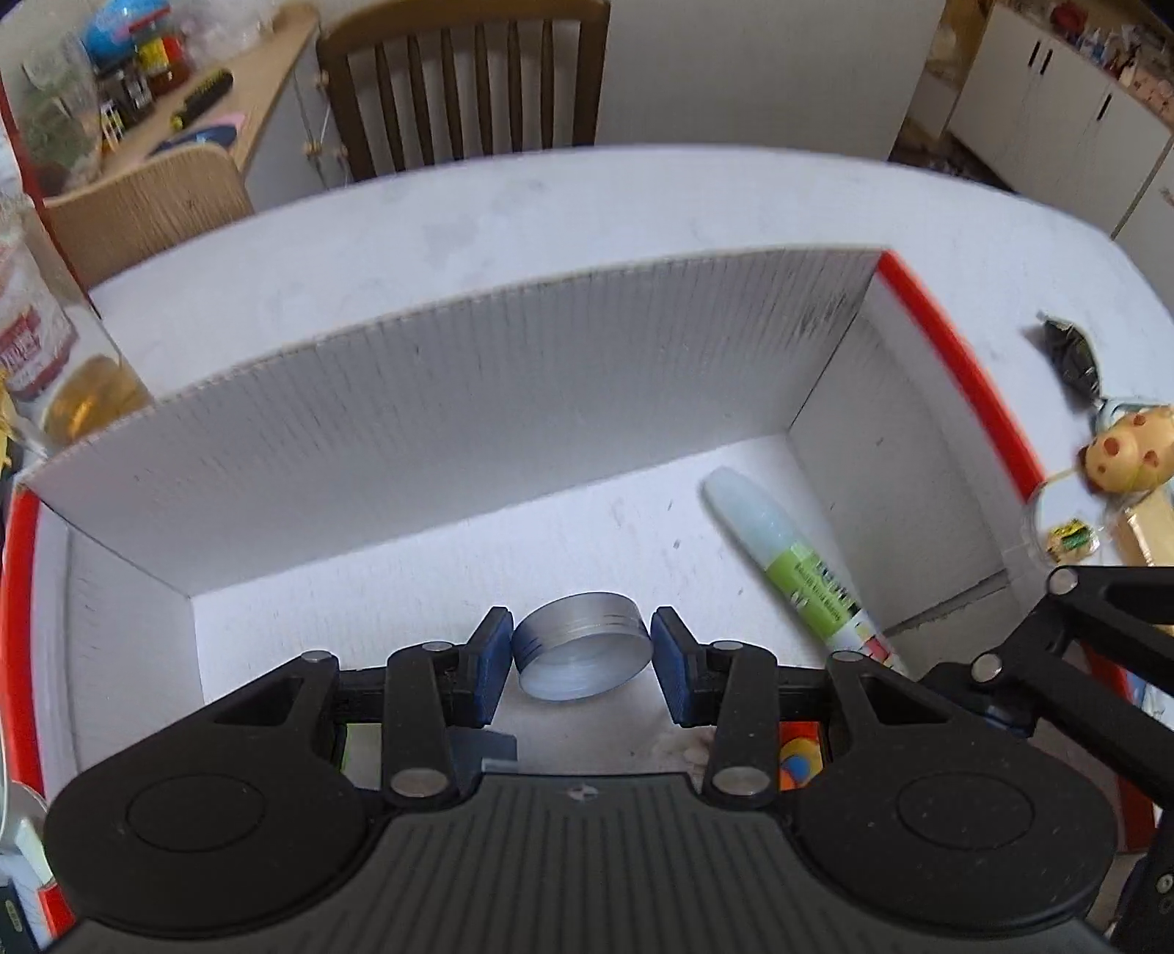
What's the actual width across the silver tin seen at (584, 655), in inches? 1.4 in.
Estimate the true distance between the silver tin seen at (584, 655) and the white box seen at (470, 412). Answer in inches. 3.0 in.
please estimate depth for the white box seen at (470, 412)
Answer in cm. 15.7 cm.
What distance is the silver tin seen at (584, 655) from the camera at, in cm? 13.8 cm.
